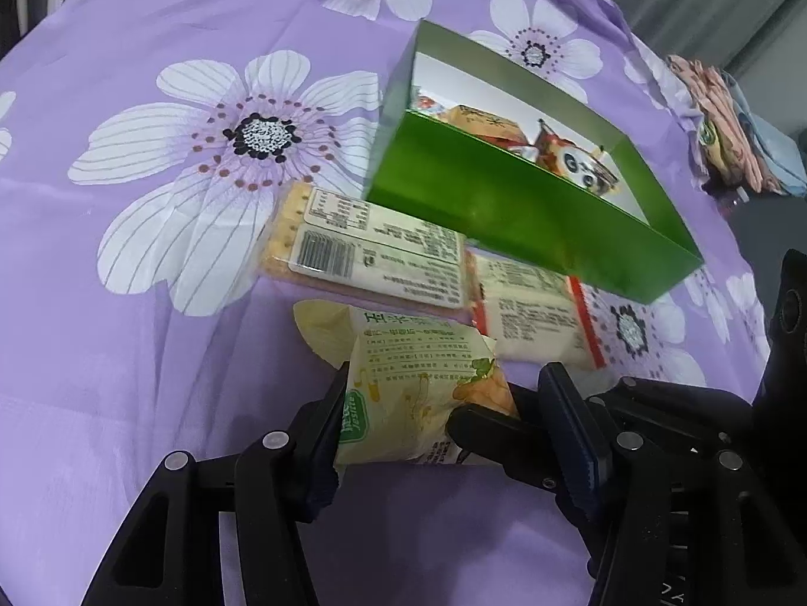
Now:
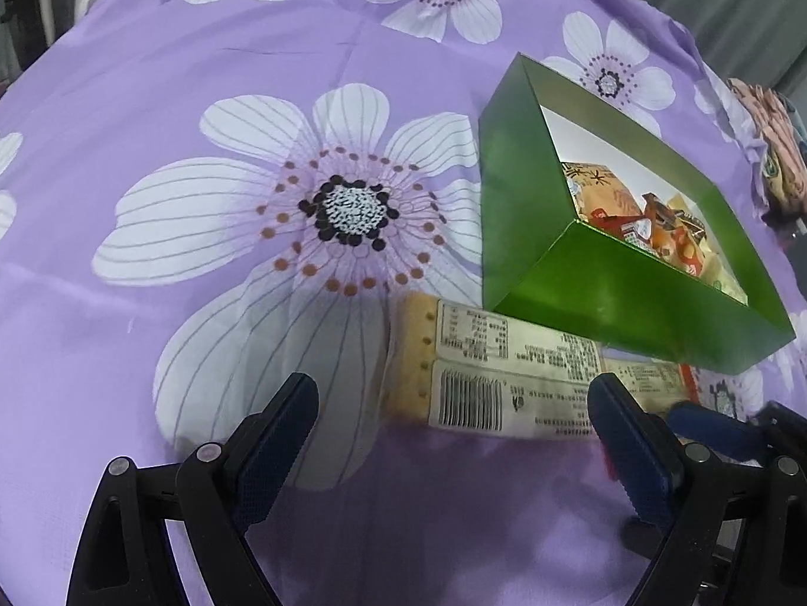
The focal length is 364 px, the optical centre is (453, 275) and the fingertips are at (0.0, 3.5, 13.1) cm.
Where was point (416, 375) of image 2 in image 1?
[285, 233]
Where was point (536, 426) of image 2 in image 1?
[383, 281]
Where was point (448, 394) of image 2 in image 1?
[307, 246]
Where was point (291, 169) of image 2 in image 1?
[221, 109]
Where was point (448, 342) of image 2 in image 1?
[315, 212]
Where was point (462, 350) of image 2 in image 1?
[325, 219]
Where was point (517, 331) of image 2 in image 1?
[378, 213]
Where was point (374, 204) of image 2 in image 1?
[282, 133]
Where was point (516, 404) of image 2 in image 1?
[366, 261]
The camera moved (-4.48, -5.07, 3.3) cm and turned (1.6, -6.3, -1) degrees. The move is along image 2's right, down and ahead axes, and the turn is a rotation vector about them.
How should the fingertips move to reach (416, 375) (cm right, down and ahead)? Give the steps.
In image 1: (285, 233)
Lens distortion: small
Without the rotation = (285, 233) rotated by (-1.6, 6.3, 1) degrees = (332, 242)
Disparity in y = 242 - 375 = -133 px
Pixels from centre = 242 - 275 = -33 px
Depth = (focal length * move down - pixels from centre * move ahead) / disparity = (364 * (-5.07) - (-33) * 3.3) / (-133) = (-1845.48 - (-108.9)) / (-133) = -1736.58 / (-133) = 13.1 cm
Right of the camera = (x - centre x) * depth / focal length = (416 - 453) * 13.1 / 364 = -1.3 cm
Down from the camera = (y - centre y) * depth / focal length = (375 - 275) * 13.1 / 364 = 3.6 cm
Offset = (right, down, depth) - fingertips = (-1.3, 3.6, 13.1) - (0.0, 3.5, 13.1) = (-1.3, 0.1, 0.0) cm
Is that point where the fingertips would close? yes
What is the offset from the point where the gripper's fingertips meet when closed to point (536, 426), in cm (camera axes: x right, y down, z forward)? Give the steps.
In image 1: (383, 281)
Lens distortion: too large to triangulate
Depth by eye: about 12.9 cm
Right of the camera: about 3.2 cm
Down from the camera: about 5.8 cm
Offset = (right, down, depth) - fingertips = (3.2, 5.8, 12.9) - (0.0, 3.5, 13.1) = (3.2, 2.3, -0.2) cm
Is that point where the fingertips would close? no
